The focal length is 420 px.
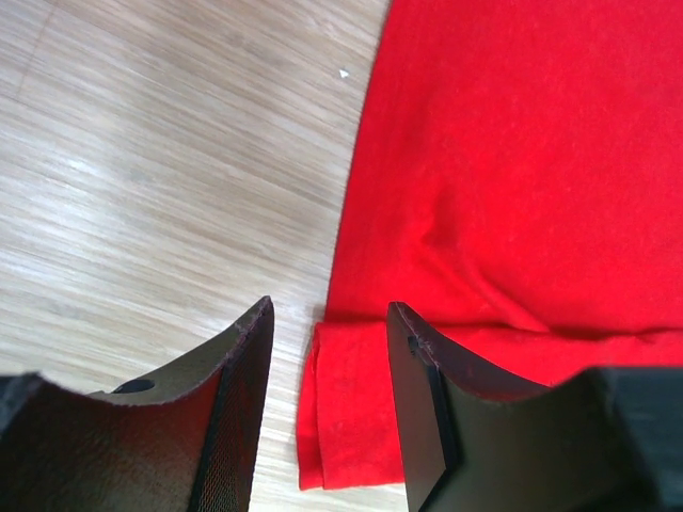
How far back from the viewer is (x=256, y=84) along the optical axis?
177 mm

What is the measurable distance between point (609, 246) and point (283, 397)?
0.199 meters

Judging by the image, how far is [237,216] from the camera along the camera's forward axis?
190mm

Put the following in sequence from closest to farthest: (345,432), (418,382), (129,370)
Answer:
1. (418,382)
2. (129,370)
3. (345,432)

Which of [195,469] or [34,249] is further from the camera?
[34,249]

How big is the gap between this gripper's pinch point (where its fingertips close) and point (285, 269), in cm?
5.8

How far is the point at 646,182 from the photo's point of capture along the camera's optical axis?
22.8 centimetres

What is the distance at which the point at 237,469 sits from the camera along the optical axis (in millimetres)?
93

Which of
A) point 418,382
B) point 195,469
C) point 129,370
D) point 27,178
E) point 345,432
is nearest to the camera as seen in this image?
point 195,469

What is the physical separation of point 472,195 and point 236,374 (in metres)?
0.158

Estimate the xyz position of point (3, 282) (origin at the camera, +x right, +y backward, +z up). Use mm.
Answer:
(-145, -177, -10)

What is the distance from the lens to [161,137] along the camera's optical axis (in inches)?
6.88

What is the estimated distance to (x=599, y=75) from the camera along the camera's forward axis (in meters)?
0.206

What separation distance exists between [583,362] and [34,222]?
29.3 cm

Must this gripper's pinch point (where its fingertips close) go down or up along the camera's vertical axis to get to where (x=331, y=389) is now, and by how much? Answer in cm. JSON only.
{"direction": "down", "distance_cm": 5.1}

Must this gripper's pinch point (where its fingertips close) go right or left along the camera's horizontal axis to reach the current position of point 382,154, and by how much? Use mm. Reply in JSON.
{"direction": "right", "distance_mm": 22}

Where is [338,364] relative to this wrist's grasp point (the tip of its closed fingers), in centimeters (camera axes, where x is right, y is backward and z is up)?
(0.1, -6.8, -3.7)

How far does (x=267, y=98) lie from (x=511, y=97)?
11.6 centimetres

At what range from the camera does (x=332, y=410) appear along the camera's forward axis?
22.4 centimetres

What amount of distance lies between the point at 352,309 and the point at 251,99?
0.109 m

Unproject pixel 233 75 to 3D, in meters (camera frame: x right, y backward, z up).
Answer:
(-0.046, -0.174, 0.077)

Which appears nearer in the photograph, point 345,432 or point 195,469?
point 195,469

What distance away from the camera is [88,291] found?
0.607 feet

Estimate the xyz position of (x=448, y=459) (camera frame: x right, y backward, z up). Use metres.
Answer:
(0.019, -0.073, -0.035)

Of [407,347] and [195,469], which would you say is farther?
[407,347]

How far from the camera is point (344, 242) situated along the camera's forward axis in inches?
7.99

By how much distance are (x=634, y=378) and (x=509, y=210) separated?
19.4cm
